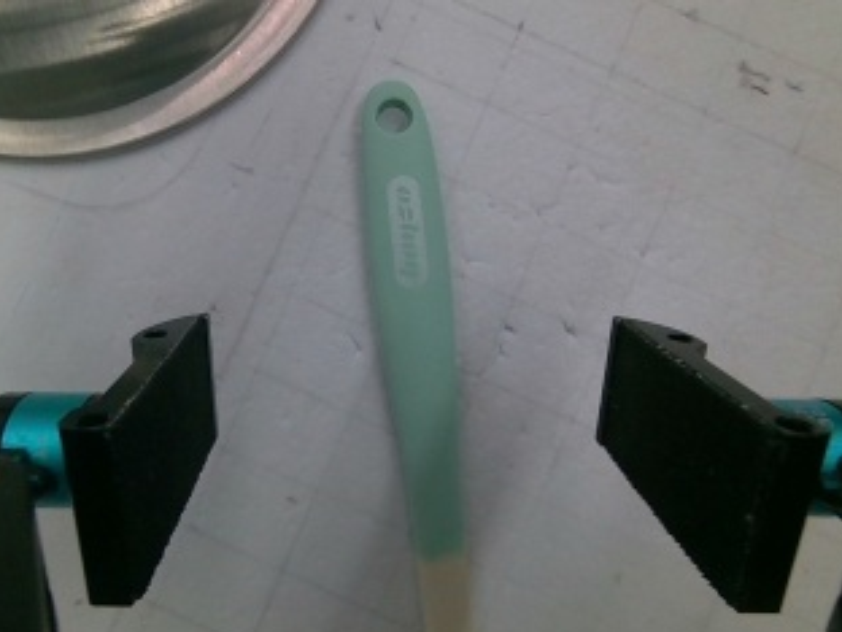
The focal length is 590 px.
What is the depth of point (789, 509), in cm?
6.4
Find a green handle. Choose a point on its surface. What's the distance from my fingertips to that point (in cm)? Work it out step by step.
Where the fingertips would meet: pixel (401, 362), depth ≈ 11.4 cm
Green handle: pixel (408, 255), depth ≈ 13.3 cm
Ahead = object depth - fingertip depth = 13.3 - 11.4 = 1.9 cm
Right of the fingertips ≈ 0.3 cm
Down from the fingertips ≈ -2.3 cm
Total distance = sqrt(ahead^2 + right^2 + down^2) = sqrt(1.9^2 + 0.3^2 + (-2.3)^2) = 3.0 cm
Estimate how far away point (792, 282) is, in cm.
13.6
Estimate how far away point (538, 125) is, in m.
0.136
